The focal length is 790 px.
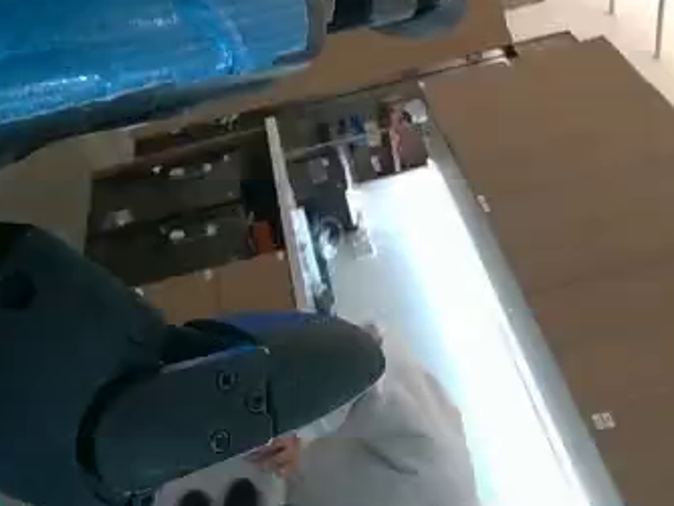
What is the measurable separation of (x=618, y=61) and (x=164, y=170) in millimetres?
2052

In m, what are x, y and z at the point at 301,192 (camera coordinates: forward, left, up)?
(3.486, 0.156, 0.266)

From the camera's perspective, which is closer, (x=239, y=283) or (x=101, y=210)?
(x=239, y=283)

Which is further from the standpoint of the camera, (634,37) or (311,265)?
(634,37)

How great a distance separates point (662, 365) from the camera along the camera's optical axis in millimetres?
2210

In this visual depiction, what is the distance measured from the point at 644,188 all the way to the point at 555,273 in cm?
50.9

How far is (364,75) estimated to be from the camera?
398.6cm

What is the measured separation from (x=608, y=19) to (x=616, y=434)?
2674 millimetres

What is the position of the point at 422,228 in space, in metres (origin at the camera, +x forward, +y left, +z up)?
(3.342, -0.361, 0.102)

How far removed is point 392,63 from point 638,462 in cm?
250.7

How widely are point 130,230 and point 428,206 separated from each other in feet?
4.149

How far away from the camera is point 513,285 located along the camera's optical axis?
2599mm

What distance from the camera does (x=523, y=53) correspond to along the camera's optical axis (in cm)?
369.4

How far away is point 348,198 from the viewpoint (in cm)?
354.8

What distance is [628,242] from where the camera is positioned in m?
2.594

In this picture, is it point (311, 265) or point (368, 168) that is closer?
point (311, 265)

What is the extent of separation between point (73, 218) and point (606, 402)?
2.175 meters

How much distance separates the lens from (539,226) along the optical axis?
9.036 ft

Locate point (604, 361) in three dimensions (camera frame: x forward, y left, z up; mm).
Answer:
(2271, -767, -313)

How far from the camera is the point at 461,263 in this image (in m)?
3.131

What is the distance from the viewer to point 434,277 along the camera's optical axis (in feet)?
10.207
